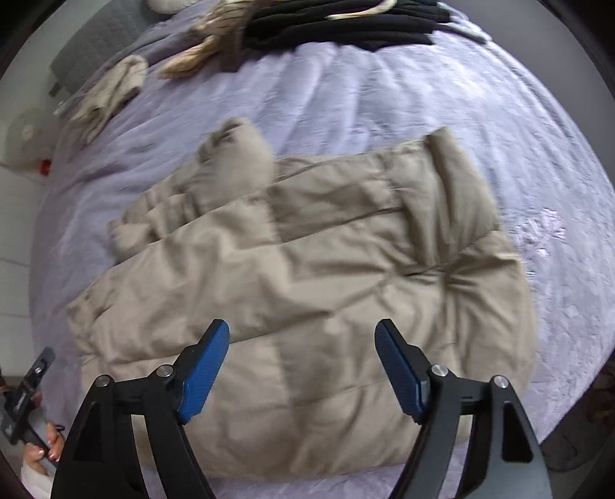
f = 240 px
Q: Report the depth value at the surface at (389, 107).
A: ~24.5 centimetres
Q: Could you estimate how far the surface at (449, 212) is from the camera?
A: ~16.3 centimetres
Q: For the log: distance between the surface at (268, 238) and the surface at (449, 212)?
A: ~14.8 centimetres
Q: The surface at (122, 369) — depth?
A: ~16.7 centimetres
